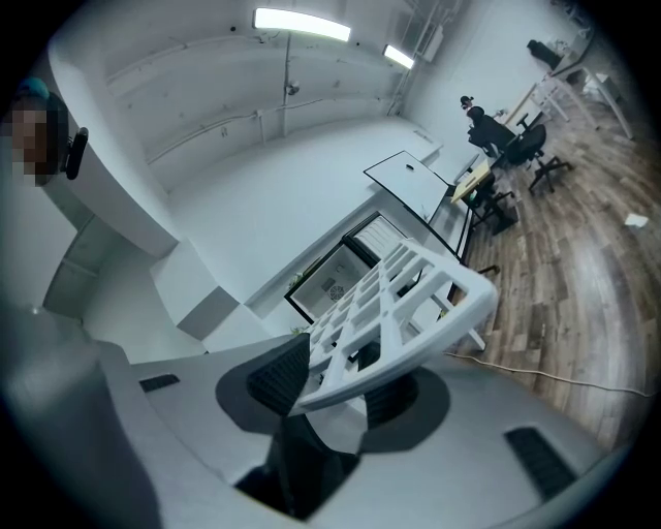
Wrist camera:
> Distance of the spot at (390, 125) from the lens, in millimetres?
Approx. 2585 millimetres
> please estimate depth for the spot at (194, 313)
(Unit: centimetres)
Approx. 73.5 centimetres
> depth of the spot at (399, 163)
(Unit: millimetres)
Approx. 1654 millimetres
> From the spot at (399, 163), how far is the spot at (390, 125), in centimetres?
Approx. 198.9 centimetres
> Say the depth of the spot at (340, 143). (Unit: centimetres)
Approx. 187.9 centimetres
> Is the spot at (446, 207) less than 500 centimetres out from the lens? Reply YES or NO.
YES
